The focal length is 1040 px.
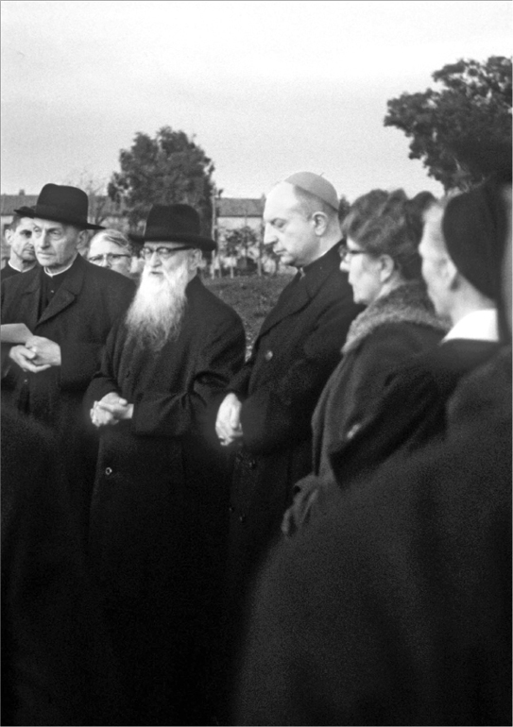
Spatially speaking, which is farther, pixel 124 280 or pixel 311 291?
pixel 124 280

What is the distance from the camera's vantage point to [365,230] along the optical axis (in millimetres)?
2750

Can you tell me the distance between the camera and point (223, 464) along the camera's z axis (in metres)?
3.22

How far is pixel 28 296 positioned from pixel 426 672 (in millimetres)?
2570

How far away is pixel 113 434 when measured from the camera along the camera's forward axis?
3455mm

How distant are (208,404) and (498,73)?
130cm

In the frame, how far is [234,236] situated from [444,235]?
0.83m

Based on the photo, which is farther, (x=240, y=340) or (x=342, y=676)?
(x=240, y=340)

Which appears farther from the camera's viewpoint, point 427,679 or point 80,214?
point 80,214

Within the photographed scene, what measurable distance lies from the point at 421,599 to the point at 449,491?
0.46 ft

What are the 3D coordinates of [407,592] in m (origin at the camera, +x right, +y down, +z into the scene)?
(0.19, 0.29, 1.31)

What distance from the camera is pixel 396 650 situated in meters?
1.28

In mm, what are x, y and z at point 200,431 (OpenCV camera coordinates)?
(-175, 212, 3271)

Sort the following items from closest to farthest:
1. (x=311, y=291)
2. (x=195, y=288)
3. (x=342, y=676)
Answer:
(x=342, y=676), (x=311, y=291), (x=195, y=288)

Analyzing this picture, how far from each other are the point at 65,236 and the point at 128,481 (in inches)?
34.1

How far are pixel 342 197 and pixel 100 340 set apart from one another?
111cm

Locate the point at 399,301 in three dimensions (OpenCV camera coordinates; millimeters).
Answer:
(367, -159, 2682)

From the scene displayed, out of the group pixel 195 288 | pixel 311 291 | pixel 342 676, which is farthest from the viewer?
pixel 195 288

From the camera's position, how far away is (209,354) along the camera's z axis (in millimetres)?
3346

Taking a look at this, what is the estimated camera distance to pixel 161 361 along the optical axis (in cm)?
342

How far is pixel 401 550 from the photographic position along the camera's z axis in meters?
1.31

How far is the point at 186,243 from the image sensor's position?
339cm

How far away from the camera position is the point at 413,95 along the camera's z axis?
115 inches
